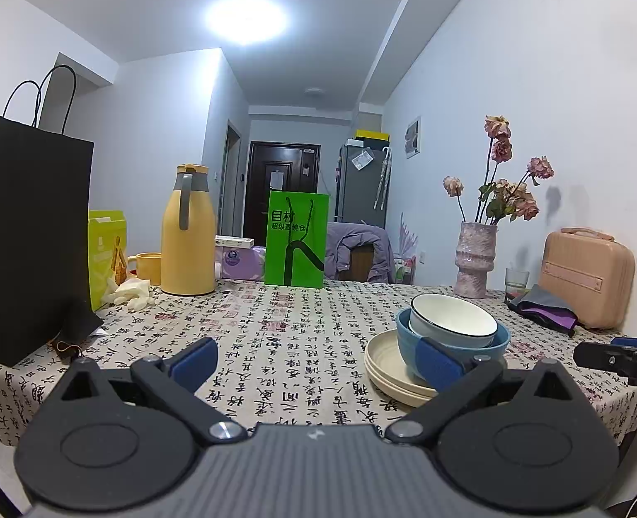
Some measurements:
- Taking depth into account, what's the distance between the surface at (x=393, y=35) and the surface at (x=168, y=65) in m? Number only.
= 2.45
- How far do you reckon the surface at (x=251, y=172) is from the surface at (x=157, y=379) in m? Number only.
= 5.46
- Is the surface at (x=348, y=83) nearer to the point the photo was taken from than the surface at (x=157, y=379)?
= No.
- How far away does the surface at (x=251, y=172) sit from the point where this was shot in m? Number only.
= 5.20
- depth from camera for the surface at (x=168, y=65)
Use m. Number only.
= 2.73
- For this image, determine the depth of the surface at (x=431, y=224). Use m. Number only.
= 2.22
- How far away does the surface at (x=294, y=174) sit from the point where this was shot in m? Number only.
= 5.25
